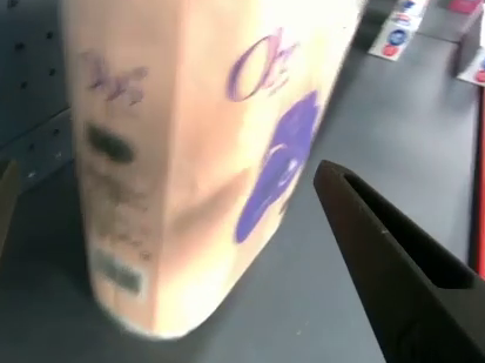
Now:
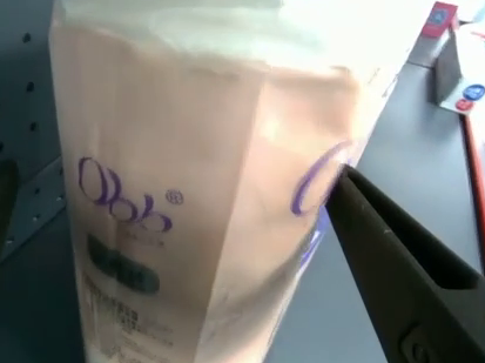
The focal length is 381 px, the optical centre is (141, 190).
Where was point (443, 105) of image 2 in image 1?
[461, 76]
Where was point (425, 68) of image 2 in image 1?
[453, 43]
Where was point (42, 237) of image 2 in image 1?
[60, 176]
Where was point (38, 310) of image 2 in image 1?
[53, 231]
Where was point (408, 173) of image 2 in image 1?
[411, 137]
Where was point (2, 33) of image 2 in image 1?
out of view
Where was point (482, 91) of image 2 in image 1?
out of view
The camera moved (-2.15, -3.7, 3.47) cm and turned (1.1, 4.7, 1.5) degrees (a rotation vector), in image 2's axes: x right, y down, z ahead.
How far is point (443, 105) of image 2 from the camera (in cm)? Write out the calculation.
Same point in image 1: (461, 76)
Lens distortion: small
Without the rotation = (461, 76) rotated by (-1.1, -4.7, -1.5) degrees = (407, 83)
Shift in x = 407 - 443 = -36 px
Pixels from centre = 407 - 141 = 266 px
Depth = (focal length * move right - pixels from centre * move ahead) / shift = (381 * (-2.15) - 266 * 3.47) / (-36) = (-819.15 - 923.02) / (-36) = -1742.17 / (-36) = 48.4 cm
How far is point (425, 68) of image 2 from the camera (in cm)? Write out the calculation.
Same point in image 1: (453, 43)
Lens distortion: too large to triangulate
Depth by eye ~ 59.6 cm
